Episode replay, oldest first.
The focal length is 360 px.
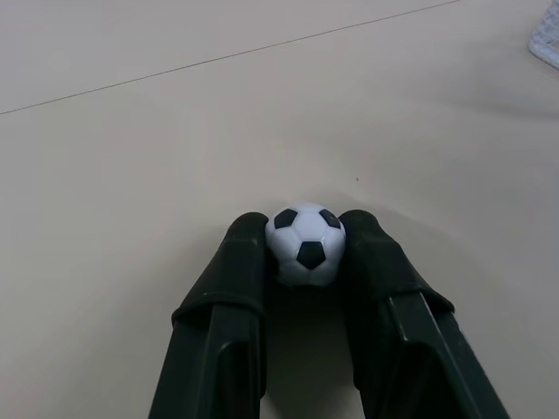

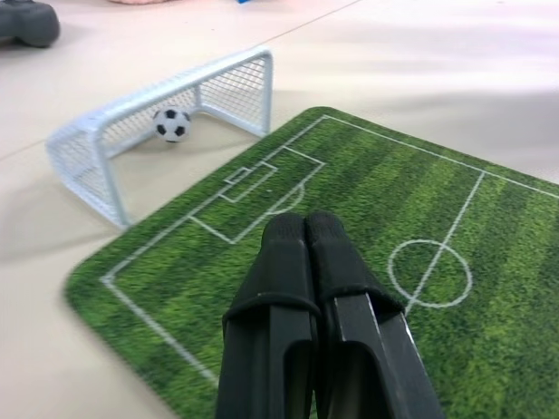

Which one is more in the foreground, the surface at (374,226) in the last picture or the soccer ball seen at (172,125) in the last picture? The surface at (374,226) in the last picture
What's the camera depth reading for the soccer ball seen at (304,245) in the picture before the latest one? 7.6 cm
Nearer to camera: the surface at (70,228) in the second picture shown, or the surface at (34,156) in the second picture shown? The surface at (70,228) in the second picture shown
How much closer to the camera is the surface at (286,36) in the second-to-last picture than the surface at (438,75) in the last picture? 12.9 cm
